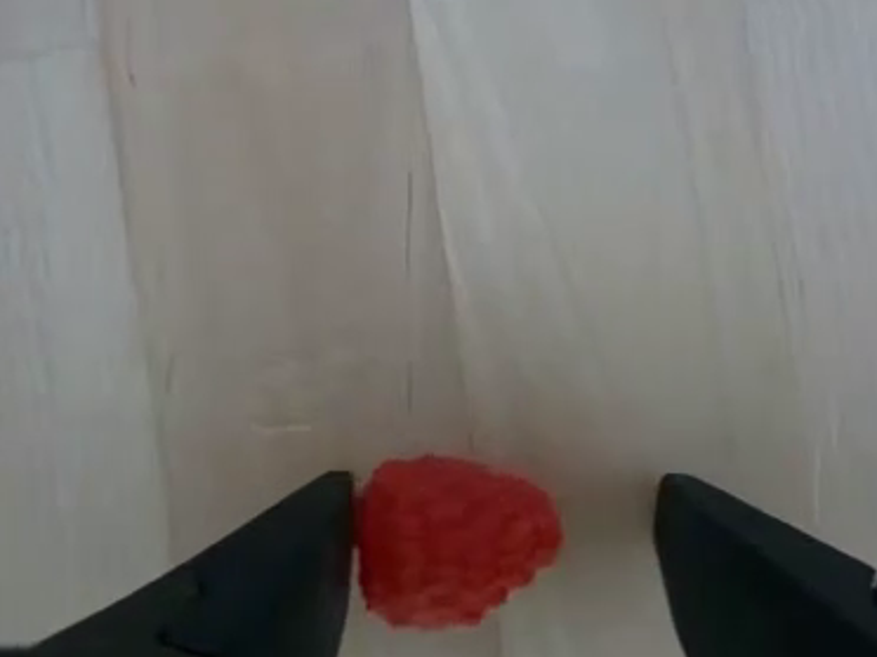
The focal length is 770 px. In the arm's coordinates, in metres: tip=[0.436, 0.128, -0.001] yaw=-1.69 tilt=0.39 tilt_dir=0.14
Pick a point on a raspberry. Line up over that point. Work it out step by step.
Raspberry: at (456, 540)
Going straight down, the gripper lands at: (511, 506)
Gap right in the image ≈ -0.007 m
Gap up in the image ≈ -0.002 m
Image right, in the arm's axes = (cos(yaw), sin(yaw)) = (cos(-1.69), sin(-1.69)) = (-0.119, -0.993)
Image up, in the arm's axes = (-sin(yaw), cos(yaw)) = (0.993, -0.119)
Move = gap right × image right + gap up × image up = -0.007 × (-0.119, -0.993) + (-0.002) × (0.993, -0.119) = (-0.001, 0.007) m
Target = tip + move = (0.436, 0.128) + (-0.001, 0.007) = (0.435, 0.135) m
Length of the move = √((-0.001)² + 0.007²) = 0.007 m
Lined up before the move (within 0.02 m)? 0.007 < 0.02, so yes
